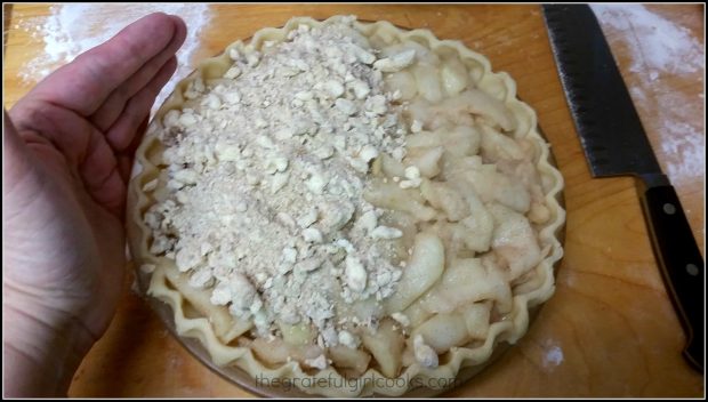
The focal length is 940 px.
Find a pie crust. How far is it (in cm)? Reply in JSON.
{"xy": [291, 369], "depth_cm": 47.0}
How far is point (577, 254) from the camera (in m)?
0.560
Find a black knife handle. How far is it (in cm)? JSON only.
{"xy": [678, 263], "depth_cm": 54.1}
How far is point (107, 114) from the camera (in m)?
0.536
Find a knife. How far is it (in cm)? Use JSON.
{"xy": [628, 155], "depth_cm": 58.2}
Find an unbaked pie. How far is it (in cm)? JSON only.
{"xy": [347, 208], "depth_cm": 48.5}
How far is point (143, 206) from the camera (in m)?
0.505
